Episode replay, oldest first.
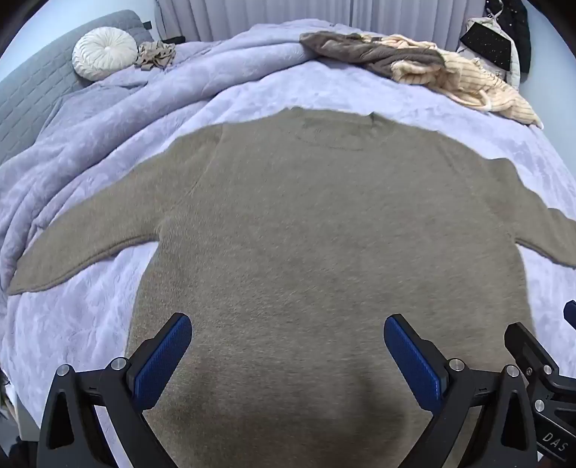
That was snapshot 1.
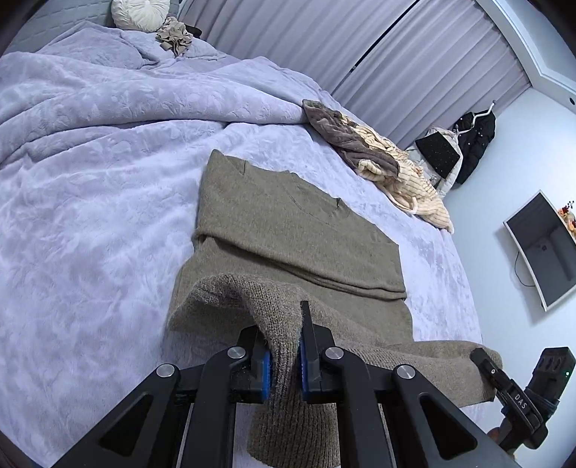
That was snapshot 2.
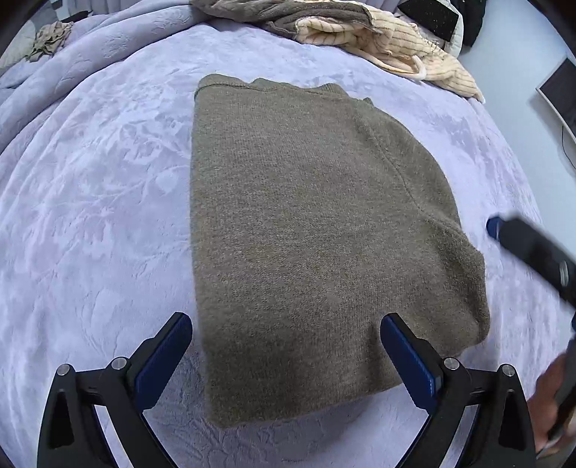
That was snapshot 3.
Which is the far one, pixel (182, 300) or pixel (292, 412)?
Pixel (182, 300).
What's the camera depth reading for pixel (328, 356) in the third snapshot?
10.6 cm.
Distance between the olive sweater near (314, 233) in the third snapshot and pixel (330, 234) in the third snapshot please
1.0 cm.
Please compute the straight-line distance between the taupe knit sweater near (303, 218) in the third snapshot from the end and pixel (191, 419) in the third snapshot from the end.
20.2 cm.
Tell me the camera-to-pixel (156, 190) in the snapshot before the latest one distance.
28.1 cm.
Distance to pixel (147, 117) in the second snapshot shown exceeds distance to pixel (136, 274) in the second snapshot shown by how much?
12.4 cm.
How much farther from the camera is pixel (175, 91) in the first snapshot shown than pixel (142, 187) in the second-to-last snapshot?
7.3 cm.
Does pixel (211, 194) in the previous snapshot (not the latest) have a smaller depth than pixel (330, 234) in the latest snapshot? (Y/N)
N.
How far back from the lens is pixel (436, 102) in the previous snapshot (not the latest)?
144.4 cm.
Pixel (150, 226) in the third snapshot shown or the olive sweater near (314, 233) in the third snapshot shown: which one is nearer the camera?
The olive sweater near (314, 233) in the third snapshot shown.
